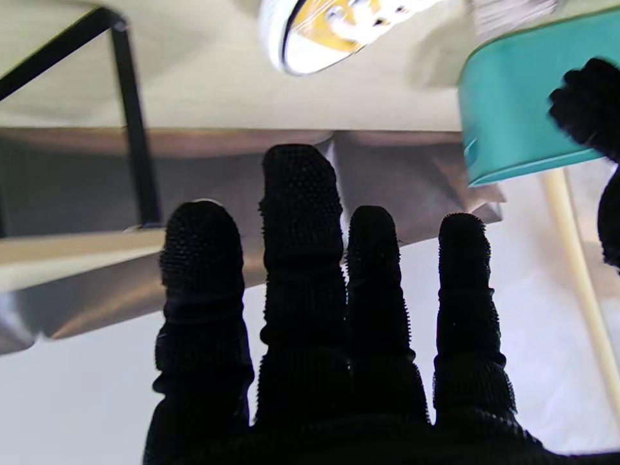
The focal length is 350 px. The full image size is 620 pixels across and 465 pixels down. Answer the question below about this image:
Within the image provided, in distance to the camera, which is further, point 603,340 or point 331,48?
point 603,340

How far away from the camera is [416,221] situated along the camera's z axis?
0.620 meters

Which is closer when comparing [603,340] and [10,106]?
[10,106]

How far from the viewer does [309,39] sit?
0.779 feet

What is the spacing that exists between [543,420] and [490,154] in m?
0.612

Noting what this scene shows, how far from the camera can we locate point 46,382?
37.1 centimetres

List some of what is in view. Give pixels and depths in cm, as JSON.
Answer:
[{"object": "green plastic basket", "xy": [511, 105], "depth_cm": 35.6}]

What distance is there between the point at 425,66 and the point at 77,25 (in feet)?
1.061

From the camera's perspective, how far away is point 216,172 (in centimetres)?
49.0

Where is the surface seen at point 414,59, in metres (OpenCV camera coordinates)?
(0.115, -0.191, 0.373)

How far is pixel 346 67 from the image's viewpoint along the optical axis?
1.208 feet

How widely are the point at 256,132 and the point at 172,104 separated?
0.426 feet

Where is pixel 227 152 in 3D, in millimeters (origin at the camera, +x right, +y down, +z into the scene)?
(-108, -109, 496)

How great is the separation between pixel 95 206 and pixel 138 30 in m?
0.212

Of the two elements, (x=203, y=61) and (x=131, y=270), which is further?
(x=131, y=270)

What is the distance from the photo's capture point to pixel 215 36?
0.289 m

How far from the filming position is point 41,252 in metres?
0.191

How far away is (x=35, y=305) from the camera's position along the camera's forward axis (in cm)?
37.2
